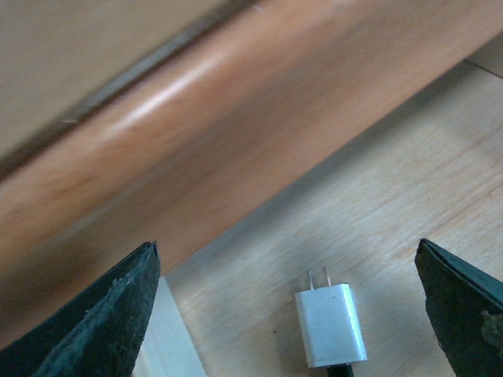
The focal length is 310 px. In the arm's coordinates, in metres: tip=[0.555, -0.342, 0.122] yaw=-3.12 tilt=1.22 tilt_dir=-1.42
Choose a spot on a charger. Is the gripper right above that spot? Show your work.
Charger: pixel (330, 326)
Going straight down, the gripper lands at: (331, 348)
Error right in the image ≈ 0.002 m
Error up in the image ≈ 0.014 m
Image right, in the arm's axes = (cos(yaw), sin(yaw)) = (cos(-3.12), sin(-3.12)) = (-1.000, -0.022)
Image up, in the arm's axes = (-sin(yaw), cos(yaw)) = (0.022, -1.000)
Move = error right × image right + error up × image up = 0.002 × (-1.000, -0.022) + 0.014 × (0.022, -1.000) = (-0.002, -0.014) m
Target = tip + move = (0.555, -0.342) + (-0.002, -0.014) = (0.553, -0.356) m
Length of the move = √((-0.002)² + (-0.014)²) = 0.014 m
Lined up (within 0.02 m)? 0.014 < 0.02, so yes
